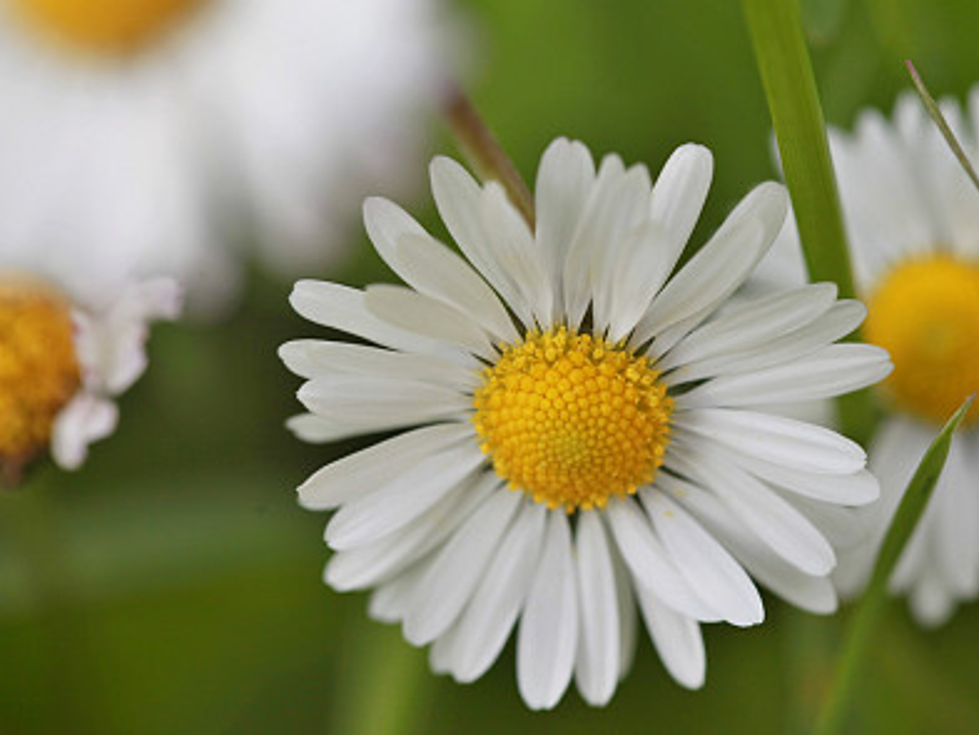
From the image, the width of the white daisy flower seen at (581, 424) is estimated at 2.2 centimetres.
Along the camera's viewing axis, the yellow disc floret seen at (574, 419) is 8.8 centimetres out.
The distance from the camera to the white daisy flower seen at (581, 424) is 8.8 centimetres.
